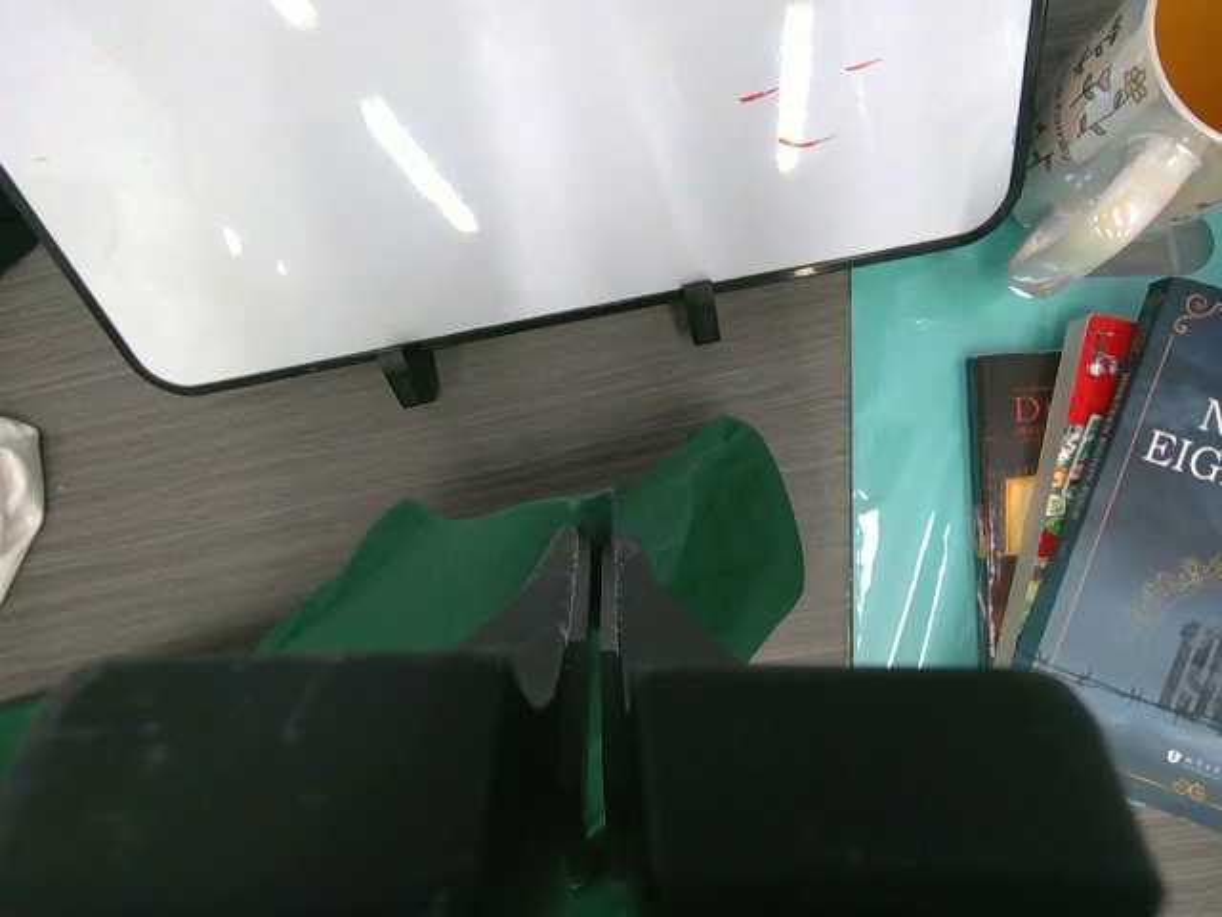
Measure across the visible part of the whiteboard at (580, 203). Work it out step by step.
Actual size ≈ 42.5 cm
Edges: (14, 203), (1014, 203)
Size in the image = 1014 - 14 = 1000 px
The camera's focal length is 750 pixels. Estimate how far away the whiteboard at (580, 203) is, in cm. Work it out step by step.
Distance = focal length · actual size / size in the image = 750 · 42.5 / 1000 = 31.9 cm
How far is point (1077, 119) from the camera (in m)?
0.281
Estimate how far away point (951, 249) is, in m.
0.331
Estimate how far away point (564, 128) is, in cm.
29.7
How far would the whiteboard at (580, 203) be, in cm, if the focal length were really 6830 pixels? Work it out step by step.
Distance = focal length · actual size / size in the image = 6830 · 42.5 / 1000 = 290.3 cm
